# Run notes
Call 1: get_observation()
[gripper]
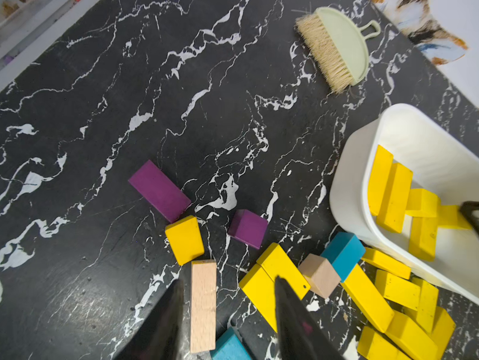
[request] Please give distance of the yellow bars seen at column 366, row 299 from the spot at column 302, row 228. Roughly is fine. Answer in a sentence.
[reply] The 3D distance between the yellow bars seen at column 366, row 299 and the spot at column 302, row 228 comes to 4 inches.
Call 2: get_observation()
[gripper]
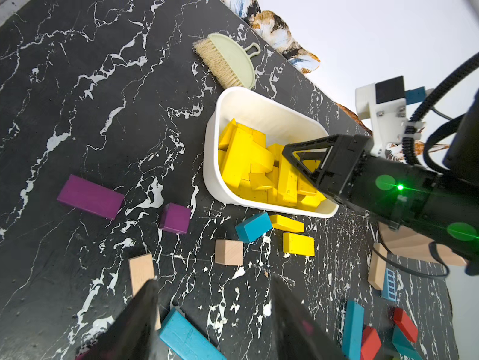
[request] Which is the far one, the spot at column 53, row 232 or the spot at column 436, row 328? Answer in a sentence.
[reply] Of the spot at column 53, row 232 and the spot at column 436, row 328, the one farther from the camera is the spot at column 436, row 328.
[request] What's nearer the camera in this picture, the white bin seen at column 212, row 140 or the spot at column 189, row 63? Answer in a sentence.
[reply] Of the white bin seen at column 212, row 140 and the spot at column 189, row 63, the one in front from the camera's view is the white bin seen at column 212, row 140.
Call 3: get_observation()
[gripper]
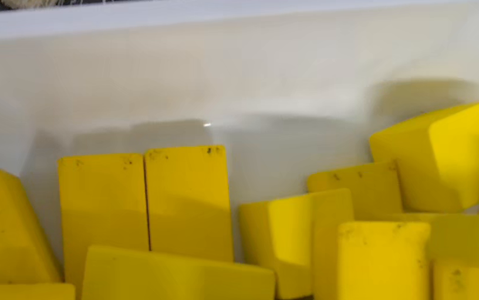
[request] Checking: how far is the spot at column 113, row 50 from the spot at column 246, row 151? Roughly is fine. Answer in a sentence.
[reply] The spot at column 113, row 50 and the spot at column 246, row 151 sit about 3 inches from each other.
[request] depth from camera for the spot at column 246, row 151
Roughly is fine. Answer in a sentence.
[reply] In camera coordinates, the spot at column 246, row 151 has a depth of 6 inches.
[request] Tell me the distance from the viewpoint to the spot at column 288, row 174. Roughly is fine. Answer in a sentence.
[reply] In camera coordinates, the spot at column 288, row 174 has a depth of 6 inches.
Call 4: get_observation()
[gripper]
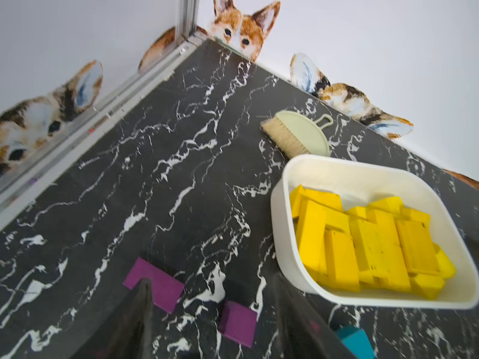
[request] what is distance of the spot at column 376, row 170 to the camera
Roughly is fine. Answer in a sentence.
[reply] The picture puts the spot at column 376, row 170 at a depth of 12 inches.
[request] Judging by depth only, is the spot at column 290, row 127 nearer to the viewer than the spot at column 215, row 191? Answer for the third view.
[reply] no
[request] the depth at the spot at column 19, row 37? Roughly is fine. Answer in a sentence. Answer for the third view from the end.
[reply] The estimated depth of the spot at column 19, row 37 from the camera is 8 inches.
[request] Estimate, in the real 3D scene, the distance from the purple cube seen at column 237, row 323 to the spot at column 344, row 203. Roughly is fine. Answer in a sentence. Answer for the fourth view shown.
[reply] distance from the purple cube seen at column 237, row 323 to the spot at column 344, row 203 is roughly 9 inches
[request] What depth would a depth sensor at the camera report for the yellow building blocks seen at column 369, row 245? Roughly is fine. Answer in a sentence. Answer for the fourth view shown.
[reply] The distance between the lens and the yellow building blocks seen at column 369, row 245 is 11 inches.
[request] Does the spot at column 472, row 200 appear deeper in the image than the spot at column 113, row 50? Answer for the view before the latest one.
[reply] yes
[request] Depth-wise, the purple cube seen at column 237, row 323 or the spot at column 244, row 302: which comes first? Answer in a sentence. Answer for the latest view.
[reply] Checking the purple cube seen at column 237, row 323 against the spot at column 244, row 302, the one with less depth is the purple cube seen at column 237, row 323.
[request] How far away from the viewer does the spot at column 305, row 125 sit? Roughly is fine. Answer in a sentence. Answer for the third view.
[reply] The z-distance from the camera to the spot at column 305, row 125 is 6 inches.
